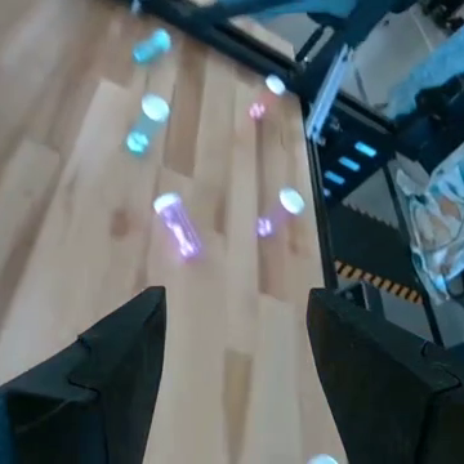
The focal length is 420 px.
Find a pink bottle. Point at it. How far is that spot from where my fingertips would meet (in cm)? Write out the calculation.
Where the fingertips would meet: at (245, 308), depth: about 11.0 cm
Pink bottle: at (179, 228), depth: about 43.0 cm
Ahead = object depth - fingertip depth = 43.0 - 11.0 = 32.0 cm
Right of the fingertips: about -3.7 cm
Down from the fingertips: about -2.6 cm
Distance = sqrt(ahead^2 + right^2 + down^2) = sqrt(32.0^2 + (-3.7)^2 + (-2.6)^2) = 32.3 cm
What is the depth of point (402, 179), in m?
2.975
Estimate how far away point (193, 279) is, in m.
0.404
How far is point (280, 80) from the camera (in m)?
0.711
